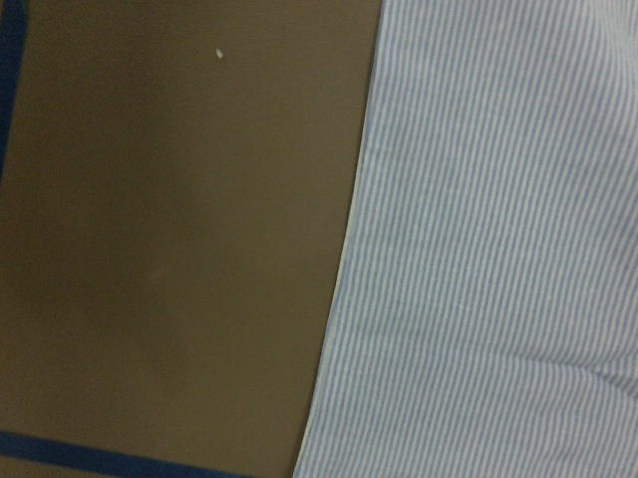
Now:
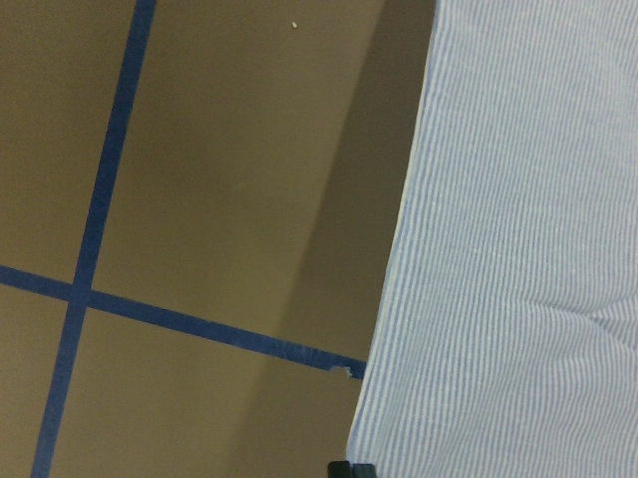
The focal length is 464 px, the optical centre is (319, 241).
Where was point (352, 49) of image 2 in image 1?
[298, 85]
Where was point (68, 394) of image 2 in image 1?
out of view
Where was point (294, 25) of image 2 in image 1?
[220, 54]
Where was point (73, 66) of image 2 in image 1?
out of view
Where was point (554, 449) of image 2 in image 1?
out of view
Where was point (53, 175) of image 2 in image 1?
out of view
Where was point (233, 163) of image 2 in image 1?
[149, 246]
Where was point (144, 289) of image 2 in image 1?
[39, 421]
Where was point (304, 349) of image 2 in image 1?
out of view
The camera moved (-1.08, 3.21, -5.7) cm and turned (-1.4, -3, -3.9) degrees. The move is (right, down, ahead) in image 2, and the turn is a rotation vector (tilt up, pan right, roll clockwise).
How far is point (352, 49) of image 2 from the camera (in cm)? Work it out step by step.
Match in image 1: (298, 85)
Lens distortion: small
Corrected for the turn = (298, 85) rotated by (1.4, 3, 3.9) degrees = (333, 72)
Shift in y = 72 − 49 = 23 px
Pixels from centre = 72 − 241 = -169 px
Depth = (focal length × move down − pixels from centre × move ahead) / shift = (464 × 3.21 − (-169) × (-5.7)) / 23 = (1489.44 − 963.3) / 23 = 526.14 / 23 = 22.9 cm
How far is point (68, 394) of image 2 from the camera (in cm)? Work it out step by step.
Match in image 1: out of view, so can't triangulate
Depth by eye ≈ 24.1 cm
